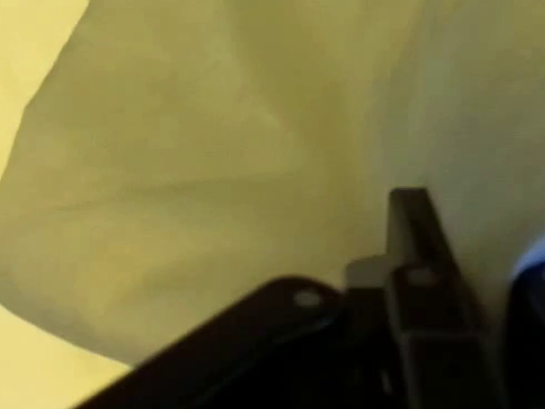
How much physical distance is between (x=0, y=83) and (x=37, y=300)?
146mm

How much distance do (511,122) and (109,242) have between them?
0.380 ft

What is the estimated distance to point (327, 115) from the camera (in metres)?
0.19

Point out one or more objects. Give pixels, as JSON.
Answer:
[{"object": "grey sheet", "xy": [284, 92]}]

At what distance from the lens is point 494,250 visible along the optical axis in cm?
14.1

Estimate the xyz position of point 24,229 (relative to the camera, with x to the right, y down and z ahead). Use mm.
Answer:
(-68, 7, 227)

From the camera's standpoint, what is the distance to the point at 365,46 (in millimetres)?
187

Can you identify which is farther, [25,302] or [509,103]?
[25,302]

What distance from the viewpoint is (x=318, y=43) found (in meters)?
0.20

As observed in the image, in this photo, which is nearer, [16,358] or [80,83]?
[80,83]

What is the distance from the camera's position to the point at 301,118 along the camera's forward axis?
7.66 inches

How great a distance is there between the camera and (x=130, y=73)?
22.6 centimetres

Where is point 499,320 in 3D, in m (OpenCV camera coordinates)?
(0.037, 0.019, 0.133)

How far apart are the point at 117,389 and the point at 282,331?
0.078ft

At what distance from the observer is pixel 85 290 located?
0.22 m

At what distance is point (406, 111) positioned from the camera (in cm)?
17.1

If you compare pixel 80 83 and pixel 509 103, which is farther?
pixel 80 83

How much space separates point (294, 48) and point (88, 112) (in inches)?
2.52
